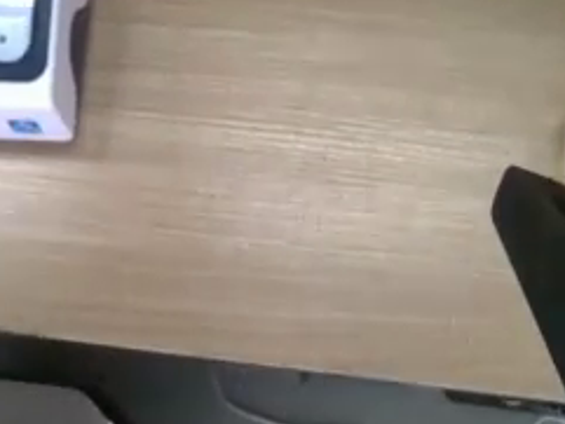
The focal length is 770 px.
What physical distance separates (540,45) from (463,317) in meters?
0.160

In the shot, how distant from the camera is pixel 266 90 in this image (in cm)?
45.4

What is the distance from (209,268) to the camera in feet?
1.404

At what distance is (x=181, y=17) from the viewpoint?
46.3 centimetres

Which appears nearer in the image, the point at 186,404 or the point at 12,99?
the point at 12,99

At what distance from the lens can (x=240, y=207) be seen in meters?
0.437

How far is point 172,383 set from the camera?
112.4cm

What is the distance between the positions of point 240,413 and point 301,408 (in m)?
0.088

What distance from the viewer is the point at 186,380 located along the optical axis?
1126 mm

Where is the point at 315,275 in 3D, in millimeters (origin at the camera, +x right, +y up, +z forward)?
(17, -35, 430)

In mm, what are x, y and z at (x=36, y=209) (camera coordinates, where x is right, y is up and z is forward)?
(-142, 1, 432)

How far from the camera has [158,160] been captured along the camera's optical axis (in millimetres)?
442

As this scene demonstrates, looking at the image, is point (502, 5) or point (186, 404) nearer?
point (502, 5)

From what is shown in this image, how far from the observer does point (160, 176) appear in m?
0.439

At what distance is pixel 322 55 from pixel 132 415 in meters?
0.795

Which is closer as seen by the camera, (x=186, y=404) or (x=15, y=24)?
(x=15, y=24)

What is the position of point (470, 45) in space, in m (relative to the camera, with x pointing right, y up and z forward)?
(0.103, 0.093, 0.464)

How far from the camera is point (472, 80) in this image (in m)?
0.459

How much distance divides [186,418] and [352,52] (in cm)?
78.2

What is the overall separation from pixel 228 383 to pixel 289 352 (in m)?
0.736

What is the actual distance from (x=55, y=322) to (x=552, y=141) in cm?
29.0
